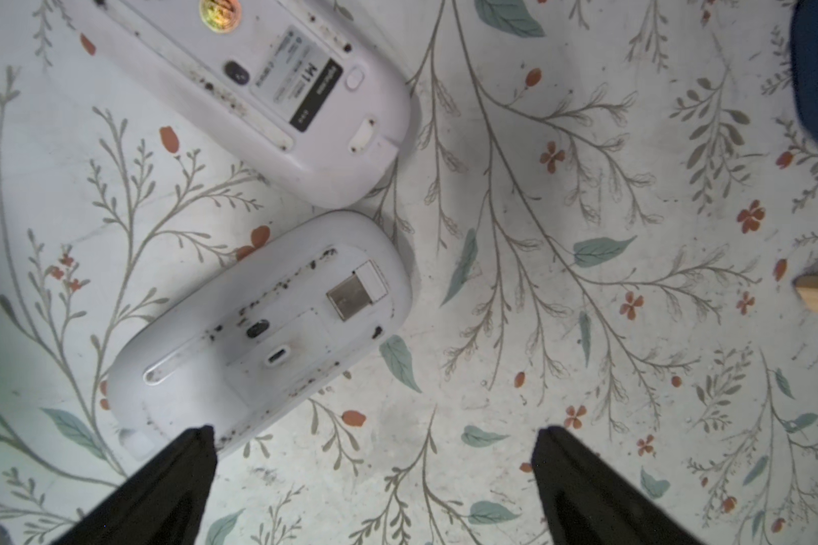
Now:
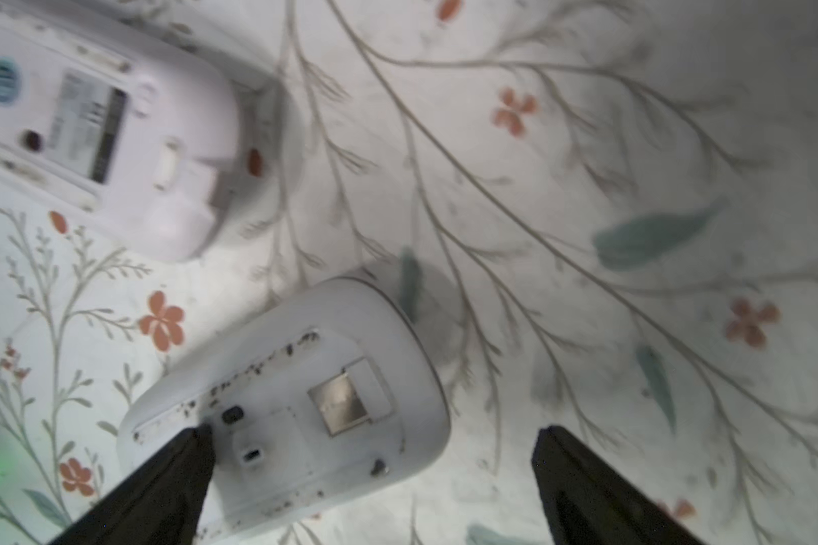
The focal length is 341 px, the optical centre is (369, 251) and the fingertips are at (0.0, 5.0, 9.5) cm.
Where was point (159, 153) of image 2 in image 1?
[360, 124]
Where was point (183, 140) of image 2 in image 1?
[379, 120]
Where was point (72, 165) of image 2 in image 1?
[274, 107]
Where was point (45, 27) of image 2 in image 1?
out of view
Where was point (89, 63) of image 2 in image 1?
[314, 31]
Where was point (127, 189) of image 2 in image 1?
[322, 142]
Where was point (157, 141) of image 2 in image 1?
[361, 114]
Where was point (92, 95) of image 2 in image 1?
[310, 57]
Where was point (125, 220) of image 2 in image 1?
[315, 166]
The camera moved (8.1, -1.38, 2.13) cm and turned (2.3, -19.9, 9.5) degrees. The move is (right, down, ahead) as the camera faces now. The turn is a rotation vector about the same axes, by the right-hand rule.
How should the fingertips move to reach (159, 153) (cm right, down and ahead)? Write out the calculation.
In image 1: (360, 124)
Lens distortion: small
With the camera's turn undone = (360, 124) rotated by (-2.3, 19.9, -9.5) degrees = (460, 128)
Parallax in x = 460 - 159 = 301 px
Pixels from centre = 460 - 369 = 91 px
Depth = (focal length * move right - pixels from centre * move ahead) / parallax = (341 * 8.1 - 91 * 2.13) / 301 = (2762.1 - 193.83) / 301 = 2568.27 / 301 = 8.5 cm
Right of the camera ≈ -5.3 cm
Down from the camera ≈ -2.3 cm
From the fingertips = (right, down, depth) - fingertips = (-5.3, -2.3, 8.5) - (0.0, 5.0, 9.5) = (-5.3, -7.3, -1.0) cm
Is that point where the fingertips would close? no
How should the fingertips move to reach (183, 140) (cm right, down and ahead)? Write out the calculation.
In image 1: (379, 120)
Lens distortion: small
With the camera's turn undone = (379, 120) rotated by (-2.3, 19.9, -9.5) degrees = (479, 118)
Parallax in x = 479 - 183 = 296 px
Pixels from centre = 479 - 369 = 110 px
Depth = (focal length * move right - pixels from centre * move ahead) / parallax = (341 * 8.1 - 110 * 2.13) / 296 = (2762.1 - 234.3) / 296 = 2527.8 / 296 = 8.5 cm
Right of the camera ≈ -4.7 cm
Down from the camera ≈ -2.6 cm
From the fingertips = (right, down, depth) - fingertips = (-4.7, -2.6, 8.5) - (0.0, 5.0, 9.5) = (-4.7, -7.6, -1.0) cm
Is that point where the fingertips would close? no
